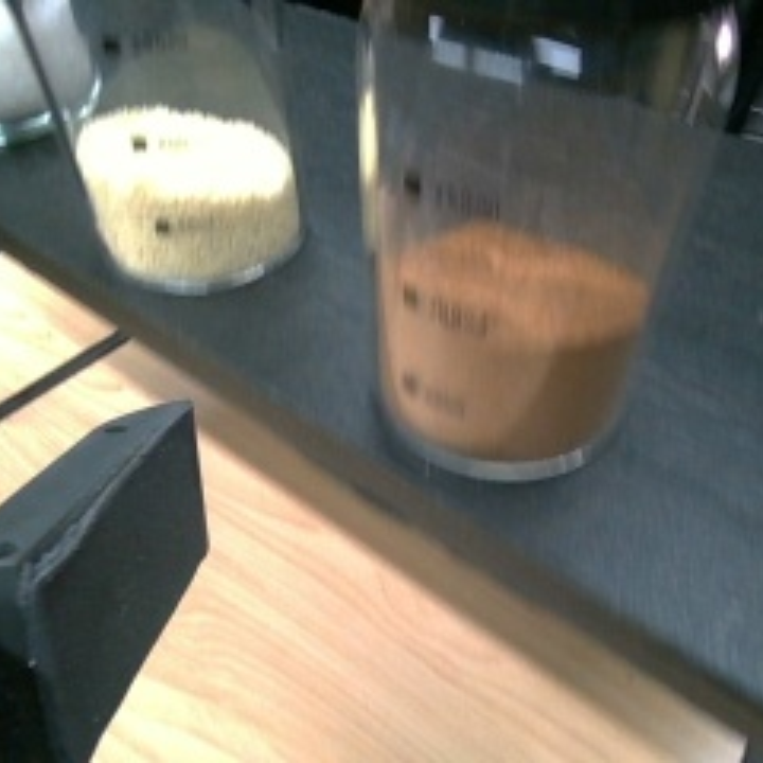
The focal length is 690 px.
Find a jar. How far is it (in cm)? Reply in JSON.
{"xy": [545, 103], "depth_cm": 10.1}
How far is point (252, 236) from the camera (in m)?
0.188
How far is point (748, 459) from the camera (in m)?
0.150
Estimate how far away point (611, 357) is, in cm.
13.5
